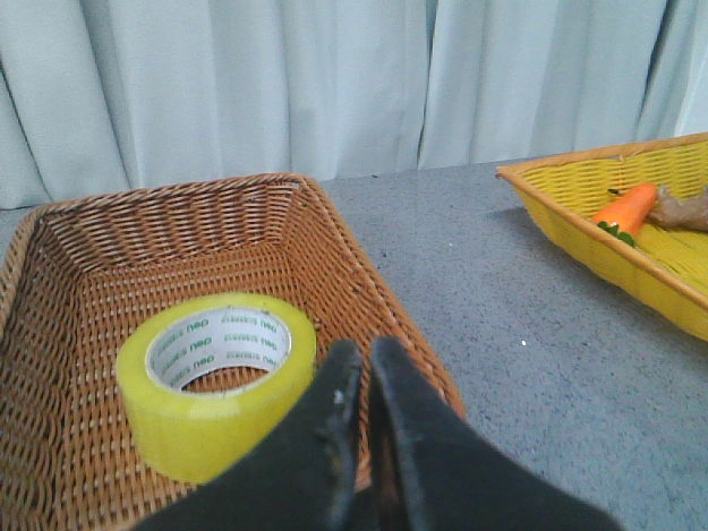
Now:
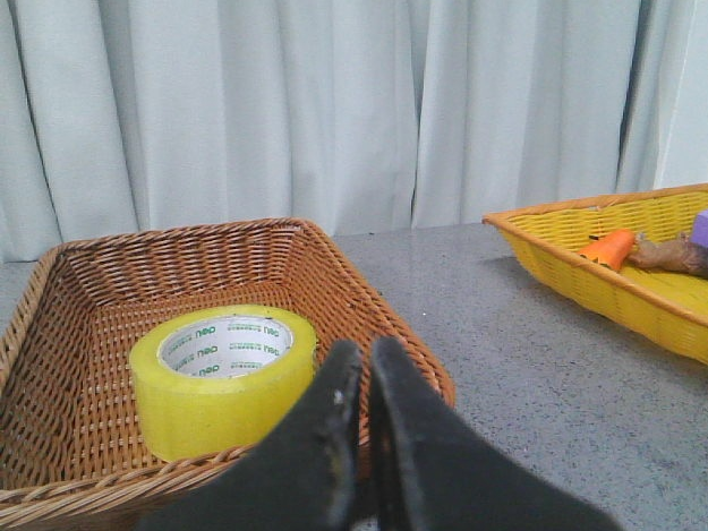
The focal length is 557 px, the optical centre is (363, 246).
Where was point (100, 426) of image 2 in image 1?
[90, 425]
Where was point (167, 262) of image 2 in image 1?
[156, 223]
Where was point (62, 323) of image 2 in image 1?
[46, 302]
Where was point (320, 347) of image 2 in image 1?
[321, 326]
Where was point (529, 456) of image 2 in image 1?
[537, 460]
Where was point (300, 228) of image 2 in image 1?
[299, 186]
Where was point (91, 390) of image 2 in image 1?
[80, 379]
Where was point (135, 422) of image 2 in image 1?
[127, 422]
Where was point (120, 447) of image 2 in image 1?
[112, 452]
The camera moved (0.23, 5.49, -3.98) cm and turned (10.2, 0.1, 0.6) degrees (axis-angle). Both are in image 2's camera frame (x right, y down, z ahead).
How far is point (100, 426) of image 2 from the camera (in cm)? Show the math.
Match in image 1: (90, 425)
Lens distortion: small
With the camera's turn undone = (90, 425) rotated by (-10.2, -0.1, -0.6) degrees = (70, 546)
Shift in y = 546 - 426 = 120 px
Pixels from centre = 546 - 246 = 300 px
Depth = (focal length * move down - pixels from centre * move ahead) / shift = (557 * 5.49 - 300 * (-3.98)) / 120 = (3057.93 - (-1194)) / 120 = 4251.93 / 120 = 35.4 cm
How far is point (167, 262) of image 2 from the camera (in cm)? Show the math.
Match in image 1: (156, 223)
Lens distortion: small
With the camera's turn undone = (156, 223) rotated by (-10.2, -0.1, -0.6) degrees = (153, 325)
Shift in y = 325 - 262 = 63 px
Pixels from centre = 325 - 246 = 79 px
Depth = (focal length * move down - pixels from centre * move ahead) / shift = (557 * 5.49 - 79 * (-3.98)) / 63 = (3057.93 - (-314.42)) / 63 = 3372.35 / 63 = 53.5 cm
